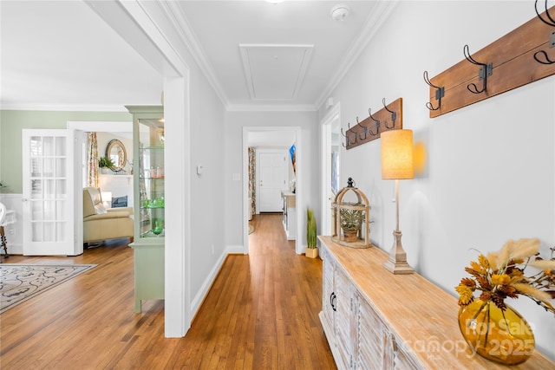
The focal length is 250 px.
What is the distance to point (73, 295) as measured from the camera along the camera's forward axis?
8.77 ft

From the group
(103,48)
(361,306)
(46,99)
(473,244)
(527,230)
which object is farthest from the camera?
(46,99)

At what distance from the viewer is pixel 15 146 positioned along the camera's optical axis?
4.15 m

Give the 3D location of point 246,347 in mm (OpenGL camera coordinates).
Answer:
(-227, -1194, -1832)

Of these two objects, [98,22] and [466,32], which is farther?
[98,22]

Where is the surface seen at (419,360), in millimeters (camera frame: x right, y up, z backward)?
(404, -499, -709)

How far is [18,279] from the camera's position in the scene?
309cm

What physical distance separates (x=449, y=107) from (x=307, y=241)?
124 inches

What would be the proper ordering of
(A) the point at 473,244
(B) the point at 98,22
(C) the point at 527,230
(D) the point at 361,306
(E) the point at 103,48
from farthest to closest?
(E) the point at 103,48
(B) the point at 98,22
(D) the point at 361,306
(A) the point at 473,244
(C) the point at 527,230

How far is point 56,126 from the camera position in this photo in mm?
4195

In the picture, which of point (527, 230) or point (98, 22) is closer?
point (527, 230)

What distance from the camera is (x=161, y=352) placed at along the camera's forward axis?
179 cm

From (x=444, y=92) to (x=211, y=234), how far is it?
2.62 meters

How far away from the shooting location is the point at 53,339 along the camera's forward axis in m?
1.95

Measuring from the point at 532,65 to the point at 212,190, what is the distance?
286cm

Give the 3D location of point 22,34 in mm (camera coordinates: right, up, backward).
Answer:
(-2227, 1316, -2170)

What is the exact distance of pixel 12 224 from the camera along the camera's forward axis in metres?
4.14

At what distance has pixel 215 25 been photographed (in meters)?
1.97

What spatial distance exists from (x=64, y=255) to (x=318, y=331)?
429 centimetres

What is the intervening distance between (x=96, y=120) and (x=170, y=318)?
12.6 ft

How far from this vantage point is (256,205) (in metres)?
8.51

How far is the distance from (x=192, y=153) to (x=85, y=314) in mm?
1782

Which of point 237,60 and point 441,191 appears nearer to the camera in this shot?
point 441,191
